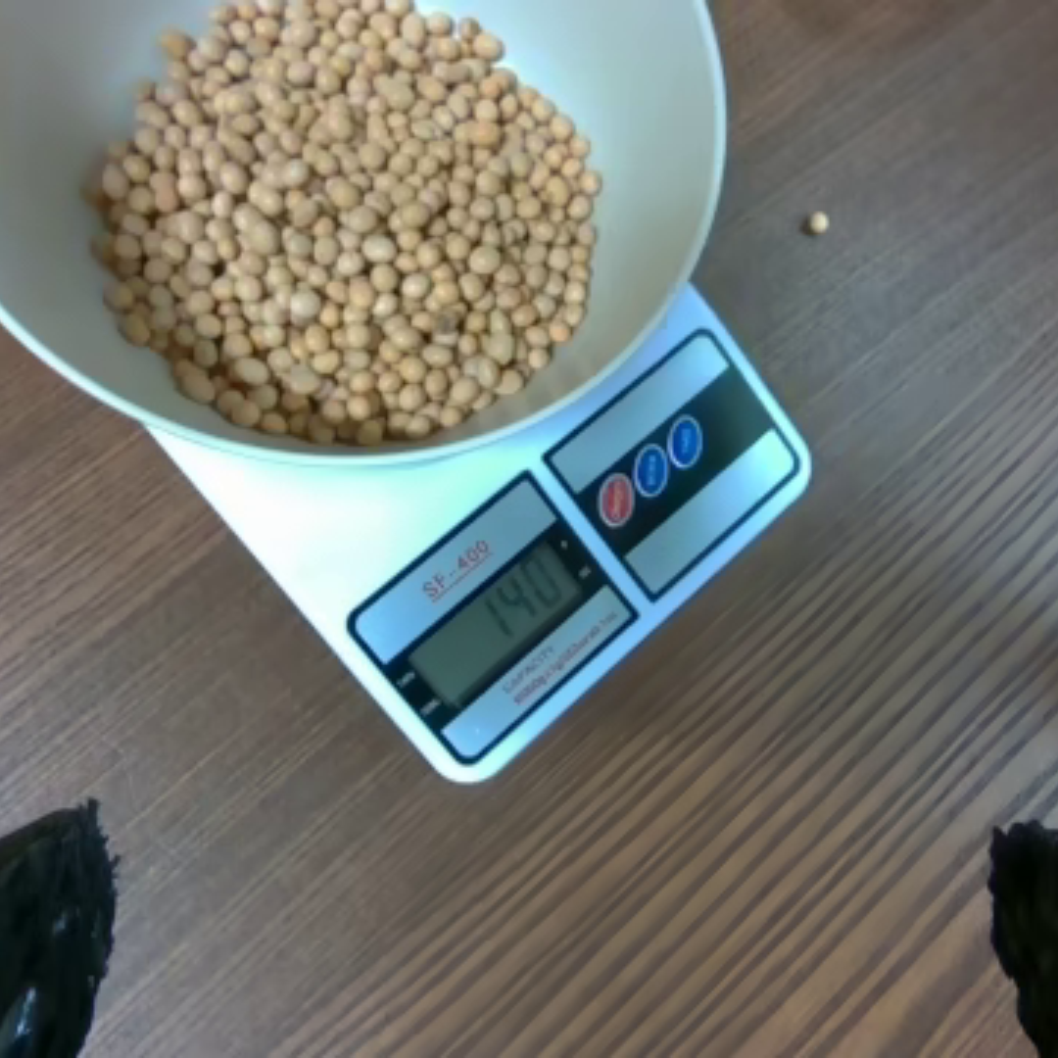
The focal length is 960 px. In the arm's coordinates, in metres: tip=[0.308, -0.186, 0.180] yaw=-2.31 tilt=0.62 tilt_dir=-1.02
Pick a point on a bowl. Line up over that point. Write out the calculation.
Bowl: pixel (7, 74)
Where the gripper would land: (447, 737)
Error right in the picture ~ -0.104 m
Error up in the picture ~ 0.146 m
Picture right, in the arm's axes = (cos(yaw), sin(yaw)) = (cos(-2.31), sin(-2.31)) = (-0.674, -0.739)
Picture up, in the arm's axes = (-sin(yaw), cos(yaw)) = (0.739, -0.674)
Move = error right * picture right + error up * picture up = -0.104 * (-0.674, -0.739) + 0.146 * (0.739, -0.674) = (0.178, -0.022) m
New position = tip + move = (0.308, -0.186) + (0.178, -0.022) = (0.486, -0.208) m
Distance to move = sqrt(0.178**2 + (-0.022)**2) = 0.179 m
Lined up already (within 0.02 m)? 0.179 >= 0.02, so no
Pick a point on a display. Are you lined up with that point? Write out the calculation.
Display: pixel (530, 598)
Where the gripper would land: (447, 737)
Error right in the picture ~ 0.023 m
Error up in the picture ~ 0.040 m
Picture right, in the arm's axes = (cos(yaw), sin(yaw)) = (cos(-2.31), sin(-2.31)) = (-0.674, -0.739)
Picture up, in the arm's axes = (-sin(yaw), cos(yaw)) = (0.739, -0.674)
Move = error right * picture right + error up * picture up = 0.023 * (-0.674, -0.739) + 0.040 * (0.739, -0.674) = (0.014, -0.044) m
New position = tip + move = (0.308, -0.186) + (0.014, -0.044) = (0.322, -0.230) m
Distance to move = sqrt(0.014**2 + (-0.044)**2) = 0.046 m
Lined up (within 0.02 m)? 0.046 >= 0.02, so no
